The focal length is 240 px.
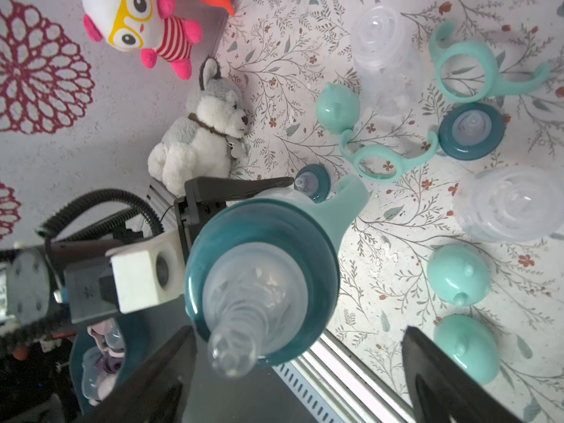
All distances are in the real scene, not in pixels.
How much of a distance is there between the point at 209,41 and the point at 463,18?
0.509 meters

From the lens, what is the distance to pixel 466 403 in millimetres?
59

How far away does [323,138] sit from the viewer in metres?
0.407

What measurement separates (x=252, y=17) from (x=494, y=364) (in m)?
0.668

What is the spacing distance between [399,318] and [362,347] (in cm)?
7.7

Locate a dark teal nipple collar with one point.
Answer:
(264,264)

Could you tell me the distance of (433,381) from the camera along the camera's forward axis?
7.3 centimetres

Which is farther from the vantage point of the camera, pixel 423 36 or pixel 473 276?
pixel 423 36

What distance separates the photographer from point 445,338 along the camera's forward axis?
0.277 meters

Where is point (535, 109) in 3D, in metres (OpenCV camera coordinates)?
(0.297, -0.111, 0.253)

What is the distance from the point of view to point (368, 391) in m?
0.362

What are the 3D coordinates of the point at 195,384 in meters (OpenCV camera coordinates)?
(-0.207, 0.387, 0.592)

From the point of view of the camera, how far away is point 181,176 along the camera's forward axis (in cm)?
44.4

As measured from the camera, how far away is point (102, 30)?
1.400ft

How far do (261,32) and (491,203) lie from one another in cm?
50.3

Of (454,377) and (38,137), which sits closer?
(454,377)

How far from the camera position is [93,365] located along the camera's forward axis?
2.487ft

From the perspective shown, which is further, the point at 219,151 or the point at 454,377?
the point at 219,151
